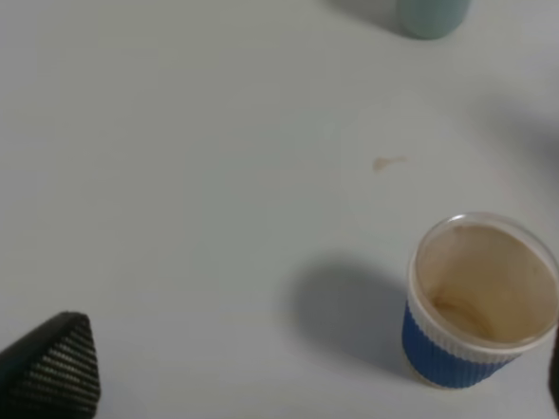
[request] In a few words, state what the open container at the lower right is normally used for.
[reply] Holding drinks
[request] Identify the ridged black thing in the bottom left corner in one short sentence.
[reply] It is the tip of one of the gripper's fingers.
[request] What depth does the camera see the blue-sleeved cup near (479, 305) at (cm)? Reply in plain English.
[reply] Roughly 33.2 cm from the viewpoint.
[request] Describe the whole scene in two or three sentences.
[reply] A cup with a white rim and a blue lower part stands on a plain, pale surface, casting a soft shadow to its left. There is a small brown mark on the surface, and the bottom of a grey-green object shows at the top edge. Dark parts of the gripper are visible at the lower left and right edges.
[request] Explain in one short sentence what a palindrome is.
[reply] A palindrome is a word or phrase that reads the same forwards and backwards.
